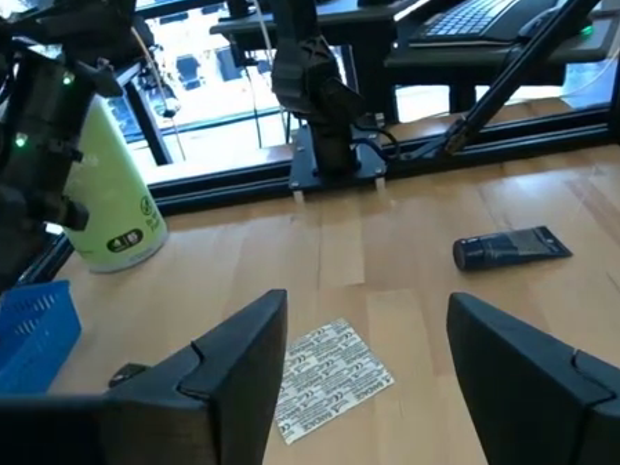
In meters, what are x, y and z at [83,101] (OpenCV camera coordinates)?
(-0.186, -0.108, 0.372)

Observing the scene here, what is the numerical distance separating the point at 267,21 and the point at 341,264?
684 millimetres

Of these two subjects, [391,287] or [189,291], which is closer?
[391,287]

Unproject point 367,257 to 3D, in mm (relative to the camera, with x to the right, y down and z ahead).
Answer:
(60, 26, 462)

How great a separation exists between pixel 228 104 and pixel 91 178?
294.3 cm

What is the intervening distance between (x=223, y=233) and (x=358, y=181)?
181 mm

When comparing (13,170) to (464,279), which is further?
(464,279)

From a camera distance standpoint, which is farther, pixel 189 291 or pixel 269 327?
pixel 189 291

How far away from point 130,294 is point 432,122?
1.634 feet

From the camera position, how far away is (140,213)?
0.53 metres

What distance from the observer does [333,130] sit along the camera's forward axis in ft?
1.79

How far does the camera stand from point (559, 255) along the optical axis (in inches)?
15.70

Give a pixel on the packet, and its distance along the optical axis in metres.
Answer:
(325,380), 0.349 metres

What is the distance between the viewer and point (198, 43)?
3.08 m

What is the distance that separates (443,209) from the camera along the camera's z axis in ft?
1.65

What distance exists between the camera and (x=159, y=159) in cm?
229.8

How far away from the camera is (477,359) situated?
88 mm

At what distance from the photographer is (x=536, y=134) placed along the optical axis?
0.58 m
